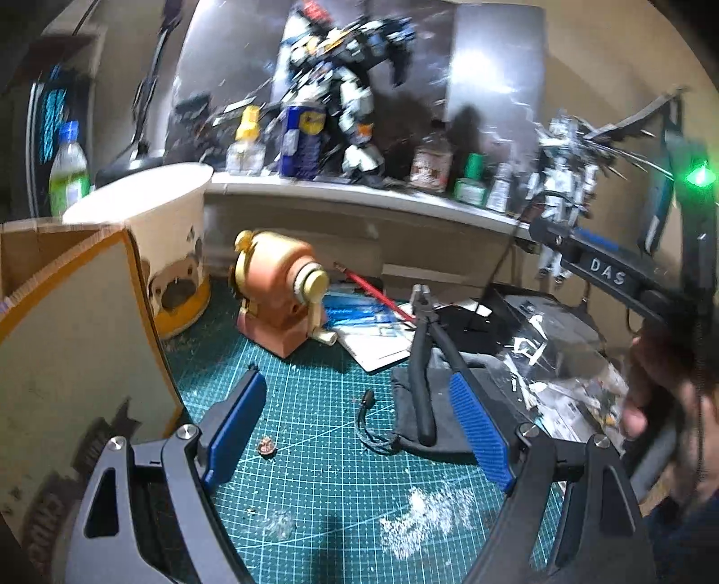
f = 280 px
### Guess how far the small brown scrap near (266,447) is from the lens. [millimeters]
170 millimeters

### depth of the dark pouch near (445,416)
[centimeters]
20.5 centimeters

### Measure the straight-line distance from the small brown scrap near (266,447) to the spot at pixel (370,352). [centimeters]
13.7 centimeters

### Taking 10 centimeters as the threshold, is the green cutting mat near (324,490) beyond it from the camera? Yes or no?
yes

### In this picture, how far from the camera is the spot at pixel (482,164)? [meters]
0.334 meters

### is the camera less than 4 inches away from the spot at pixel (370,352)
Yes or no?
no

